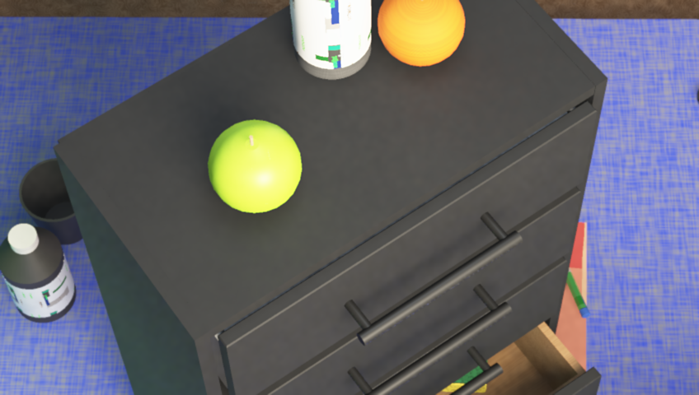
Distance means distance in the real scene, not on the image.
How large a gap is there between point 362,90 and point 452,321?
0.847 feet

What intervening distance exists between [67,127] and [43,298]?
26.3cm

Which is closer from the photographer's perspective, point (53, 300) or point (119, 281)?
point (119, 281)

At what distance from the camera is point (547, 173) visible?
136.1 centimetres

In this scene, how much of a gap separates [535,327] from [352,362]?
1.075ft

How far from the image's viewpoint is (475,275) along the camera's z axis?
143.3 cm

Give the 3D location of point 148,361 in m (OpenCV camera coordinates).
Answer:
(-0.173, 0.141, 1.493)

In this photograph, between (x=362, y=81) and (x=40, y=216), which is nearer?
(x=362, y=81)

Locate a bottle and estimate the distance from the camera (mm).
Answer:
[37, 273], 1854 mm

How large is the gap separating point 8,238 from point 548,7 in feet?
2.830

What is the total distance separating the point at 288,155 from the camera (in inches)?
48.66

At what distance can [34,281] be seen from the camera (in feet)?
6.088

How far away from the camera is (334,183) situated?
128.3 cm

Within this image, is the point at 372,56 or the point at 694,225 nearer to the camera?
the point at 372,56

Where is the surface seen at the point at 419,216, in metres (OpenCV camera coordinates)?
(0.052, 0.014, 1.285)

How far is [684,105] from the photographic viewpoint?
2.067 meters

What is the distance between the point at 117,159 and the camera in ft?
4.256

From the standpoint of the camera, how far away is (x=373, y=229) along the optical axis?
1269mm
